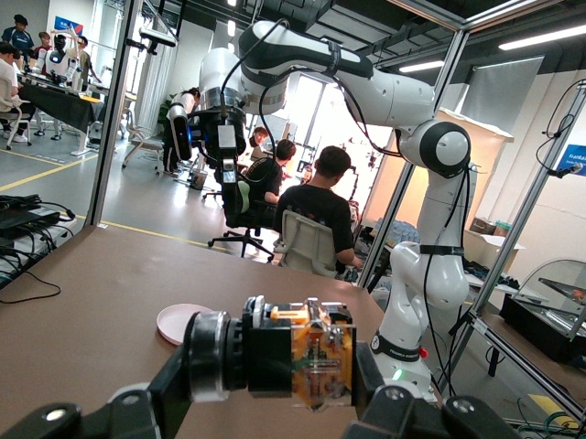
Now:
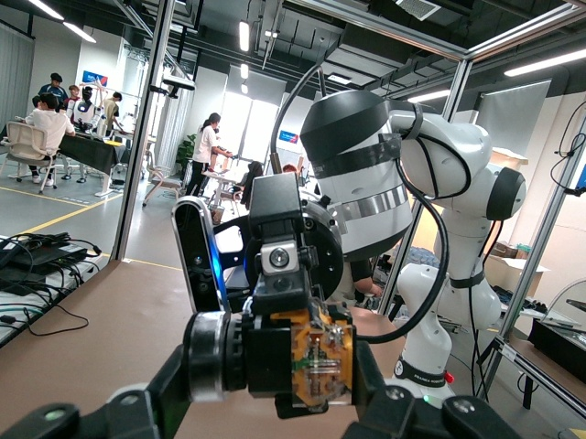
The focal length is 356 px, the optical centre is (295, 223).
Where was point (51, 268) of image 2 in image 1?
[20, 232]
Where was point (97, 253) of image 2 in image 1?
[71, 218]
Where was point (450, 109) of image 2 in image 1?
[443, 81]
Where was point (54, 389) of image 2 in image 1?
[23, 359]
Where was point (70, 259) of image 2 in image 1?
[42, 223]
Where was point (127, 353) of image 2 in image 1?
[102, 322]
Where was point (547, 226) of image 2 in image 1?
[528, 205]
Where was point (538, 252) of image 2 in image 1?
[517, 231]
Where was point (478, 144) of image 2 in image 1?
moved
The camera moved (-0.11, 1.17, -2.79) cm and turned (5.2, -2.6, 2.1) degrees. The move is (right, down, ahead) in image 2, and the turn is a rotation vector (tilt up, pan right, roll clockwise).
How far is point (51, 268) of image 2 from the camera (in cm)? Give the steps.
Same point in image 1: (20, 232)
Lens distortion: small
Corrected for the turn = (20, 232) rotated by (-5.2, 2.6, -2.1) degrees = (44, 273)
Disparity in x = 44 - 51 = -7 px, too small to triangulate
Depth ≈ 111.0 cm
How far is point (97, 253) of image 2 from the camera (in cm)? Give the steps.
Same point in image 1: (71, 218)
Lens distortion: small
Corrected for the turn = (71, 218) rotated by (-5.2, 2.6, -2.1) degrees = (93, 258)
Disparity in y = 258 - 253 = 5 px, too small to triangulate
Depth ≈ 134.4 cm
